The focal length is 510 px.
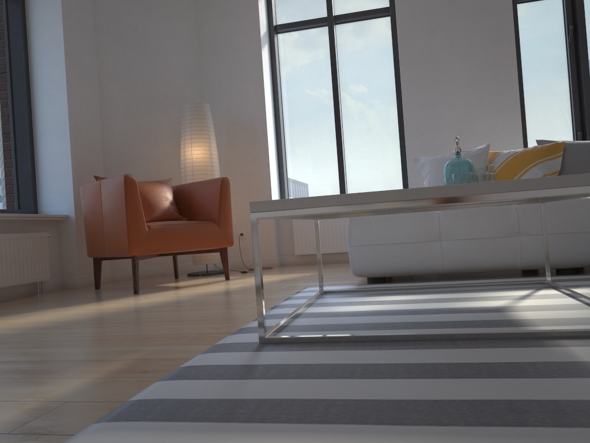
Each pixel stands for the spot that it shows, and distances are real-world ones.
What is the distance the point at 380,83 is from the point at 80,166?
2969mm

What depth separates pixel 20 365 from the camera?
1547 millimetres

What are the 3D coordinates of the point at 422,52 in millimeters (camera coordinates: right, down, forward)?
(1162, -1535, 4653)

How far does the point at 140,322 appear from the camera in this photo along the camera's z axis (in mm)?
2205

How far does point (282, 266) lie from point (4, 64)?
293 centimetres

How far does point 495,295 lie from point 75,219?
3.31 meters

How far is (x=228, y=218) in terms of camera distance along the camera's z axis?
153 inches

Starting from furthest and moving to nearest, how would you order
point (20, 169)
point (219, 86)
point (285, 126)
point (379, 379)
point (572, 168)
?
point (285, 126)
point (219, 86)
point (20, 169)
point (572, 168)
point (379, 379)

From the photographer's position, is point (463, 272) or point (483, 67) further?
point (483, 67)

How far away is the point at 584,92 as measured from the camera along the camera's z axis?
4671 mm

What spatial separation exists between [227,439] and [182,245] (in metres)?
2.84

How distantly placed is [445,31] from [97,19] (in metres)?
3.14

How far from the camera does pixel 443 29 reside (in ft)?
15.1

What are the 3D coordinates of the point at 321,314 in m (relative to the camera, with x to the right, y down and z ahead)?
(0.11, 0.36, 2.01)

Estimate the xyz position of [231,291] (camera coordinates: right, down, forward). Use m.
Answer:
(-0.39, 0.43, 3.13)

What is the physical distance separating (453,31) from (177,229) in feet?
9.96

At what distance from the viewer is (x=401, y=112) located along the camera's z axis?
198 inches

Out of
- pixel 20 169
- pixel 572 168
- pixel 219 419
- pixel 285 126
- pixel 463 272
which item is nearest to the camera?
pixel 219 419

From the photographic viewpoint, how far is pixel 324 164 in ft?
17.5

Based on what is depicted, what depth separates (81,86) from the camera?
4349mm

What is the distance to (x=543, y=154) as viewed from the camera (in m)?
3.36

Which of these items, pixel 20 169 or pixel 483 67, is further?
pixel 483 67

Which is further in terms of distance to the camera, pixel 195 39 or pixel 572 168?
pixel 195 39
